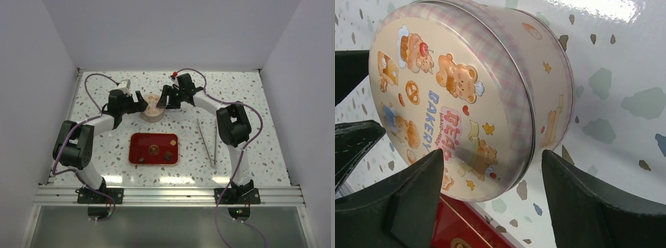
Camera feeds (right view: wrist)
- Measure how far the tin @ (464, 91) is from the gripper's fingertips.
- 4.4cm
